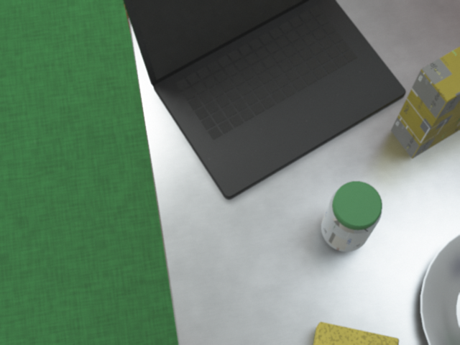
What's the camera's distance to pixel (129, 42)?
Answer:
2.110 m.
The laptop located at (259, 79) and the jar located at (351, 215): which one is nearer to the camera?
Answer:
The jar.
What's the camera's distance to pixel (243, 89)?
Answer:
1.182 m.
